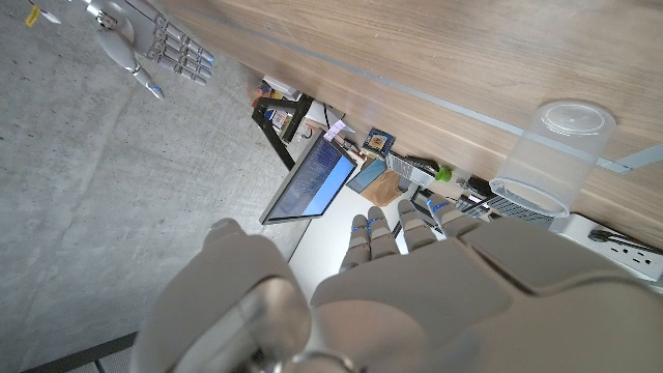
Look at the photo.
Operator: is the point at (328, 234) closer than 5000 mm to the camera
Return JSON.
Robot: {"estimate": true}
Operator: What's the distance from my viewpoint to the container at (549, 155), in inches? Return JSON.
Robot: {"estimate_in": 9.5}
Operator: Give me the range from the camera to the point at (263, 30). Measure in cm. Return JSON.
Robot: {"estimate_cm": 51.4}
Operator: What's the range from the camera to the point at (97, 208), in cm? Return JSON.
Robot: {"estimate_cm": 96.6}
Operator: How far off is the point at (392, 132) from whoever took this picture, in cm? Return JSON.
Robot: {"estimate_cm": 64.3}
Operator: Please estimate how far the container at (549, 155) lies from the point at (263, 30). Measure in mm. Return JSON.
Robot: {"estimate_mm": 560}
